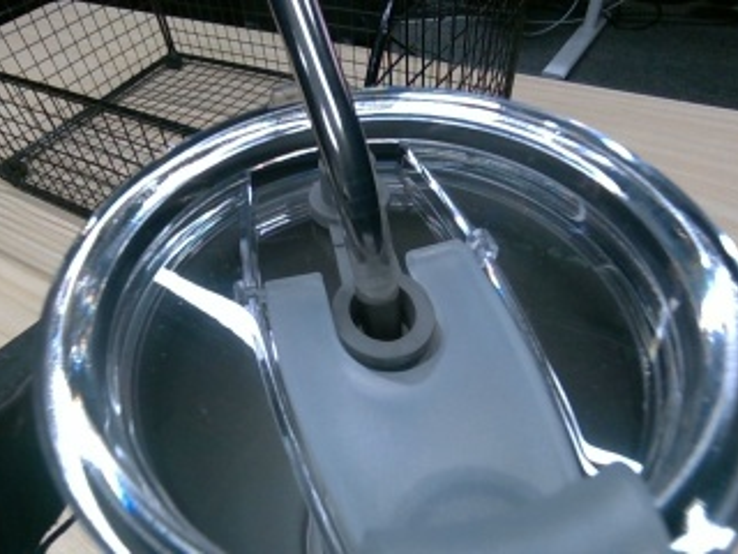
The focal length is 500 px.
Input: camera distance: point (77,58) less than point (725,51)?
Output: Yep.
Input: In this picture, how far from the camera is point (686,141)? Answer in centimetres. Just the number.
Output: 34.7
Input: Estimate the true distance between point (65,181) and point (77,58). Answer in centimetres. Just the number.
Output: 22.1
Input: Given point (711,183) and point (663,54), return the one closer to the camera.
Output: point (711,183)
Input: Tell me the distance between the camera and point (65,181). Answer in centimetres. Just the number.
Output: 33.9
